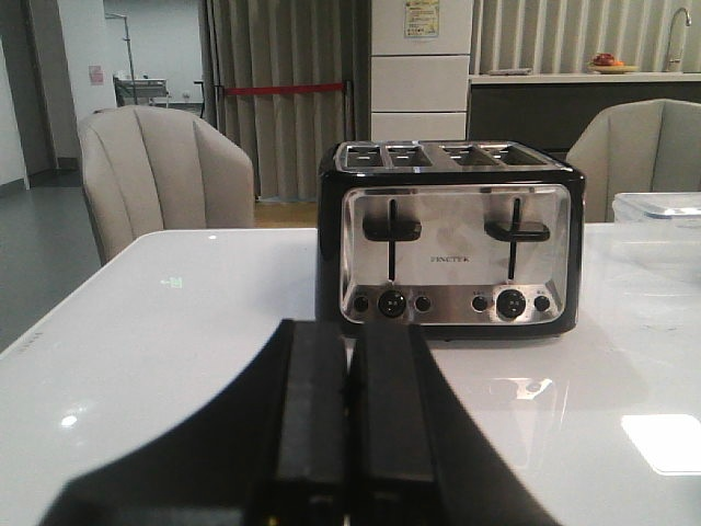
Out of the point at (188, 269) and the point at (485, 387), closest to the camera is the point at (485, 387).
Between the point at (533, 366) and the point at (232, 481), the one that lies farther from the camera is the point at (533, 366).
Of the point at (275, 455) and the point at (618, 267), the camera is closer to the point at (275, 455).
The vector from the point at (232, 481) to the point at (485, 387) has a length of 0.435 meters.
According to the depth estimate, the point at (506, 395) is 0.456 meters from the camera.
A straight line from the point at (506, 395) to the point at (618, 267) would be 0.382 meters long.
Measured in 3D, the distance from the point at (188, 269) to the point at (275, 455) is 0.708 meters.
